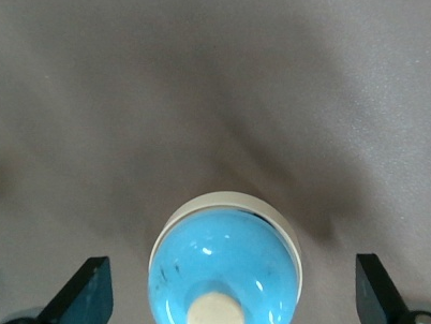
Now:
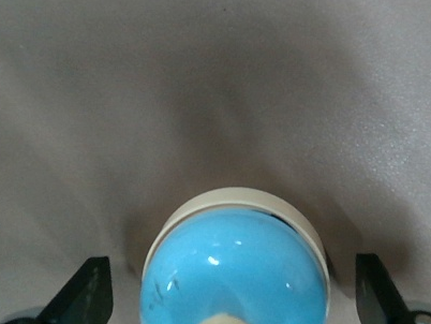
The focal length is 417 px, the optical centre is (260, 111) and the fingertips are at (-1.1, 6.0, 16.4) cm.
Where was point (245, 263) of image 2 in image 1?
[232, 252]
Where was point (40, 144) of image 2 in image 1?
[62, 156]
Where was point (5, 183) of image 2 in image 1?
[33, 189]
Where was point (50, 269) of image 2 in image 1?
[71, 261]
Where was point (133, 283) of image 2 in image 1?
[141, 270]
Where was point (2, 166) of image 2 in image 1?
[31, 175]
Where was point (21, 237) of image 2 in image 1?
[47, 234]
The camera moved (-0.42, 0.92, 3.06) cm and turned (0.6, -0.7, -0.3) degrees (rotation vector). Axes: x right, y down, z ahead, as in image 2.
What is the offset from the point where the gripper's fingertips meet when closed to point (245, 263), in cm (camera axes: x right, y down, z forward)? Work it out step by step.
Match in image 1: (232, 252)
Lens distortion: small
With the camera's turn undone = (232, 252) rotated by (-0.6, 0.7, 0.3) degrees = (236, 257)
Parallax in x = 236 - 245 = -9 px, too small to triangulate
Depth by eye ~ 11.4 cm
Right of the camera = (x - centre x) * depth / focal length = (245 - 260) * 11.4 / 417 = -0.4 cm
Down from the camera = (y - centre y) * depth / focal length = (263 - 111) * 11.4 / 417 = 4.2 cm
From the fingertips = (right, down, depth) - fingertips = (-0.4, 4.2, 11.4) - (-1.1, 6.0, 16.4) = (0.7, -1.8, -5.0) cm
Between the fingers? no
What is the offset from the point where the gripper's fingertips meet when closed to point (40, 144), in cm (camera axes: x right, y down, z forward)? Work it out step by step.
Match in image 1: (62, 156)
Lens distortion: small
With the camera's turn undone = (62, 156) rotated by (-0.6, 0.7, 0.3) degrees = (68, 159)
Parallax in x = 68 - 40 = 28 px
Pixels from centre = 68 - 260 = -192 px
Depth = (focal length * move right - pixels from centre * move ahead) / parallax = (417 * (-0.42) - (-192) * 3.06) / 28 = (-175.14 - (-587.52)) / 28 = 412.38 / 28 = 14.7 cm
Right of the camera = (x - centre x) * depth / focal length = (40 - 260) * 14.7 / 417 = -7.8 cm
Down from the camera = (y - centre y) * depth / focal length = (144 - 111) * 14.7 / 417 = 1.2 cm
From the fingertips = (right, down, depth) - fingertips = (-7.8, 1.2, 14.7) - (-1.1, 6.0, 16.4) = (-6.7, -4.8, -1.7) cm
Between the fingers? no
